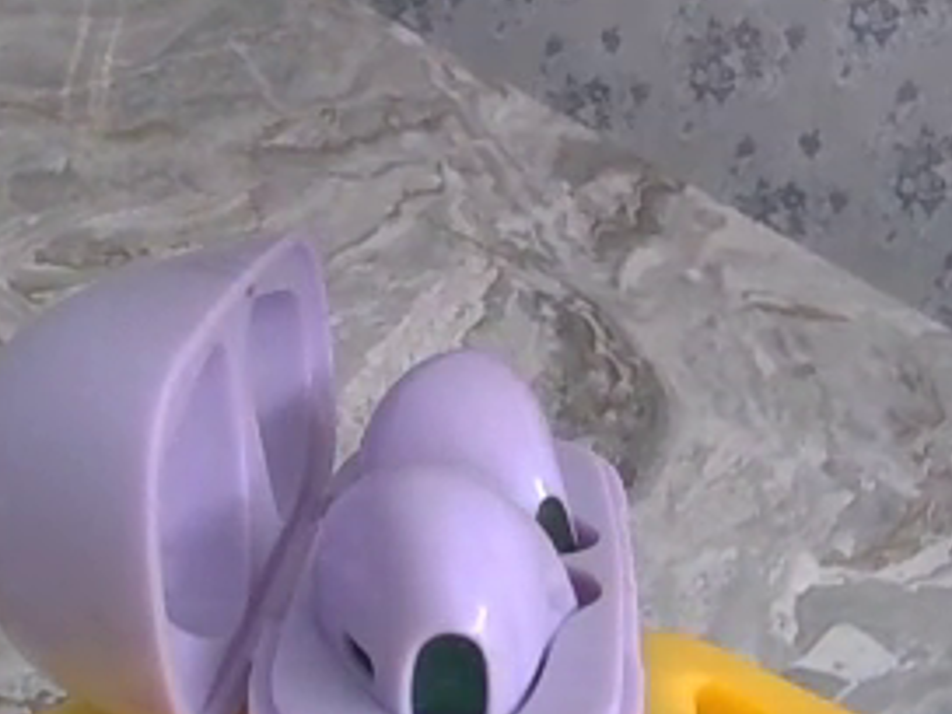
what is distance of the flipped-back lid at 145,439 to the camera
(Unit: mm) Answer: Approx. 64 mm.
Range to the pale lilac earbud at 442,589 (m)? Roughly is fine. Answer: Approx. 0.07 m.
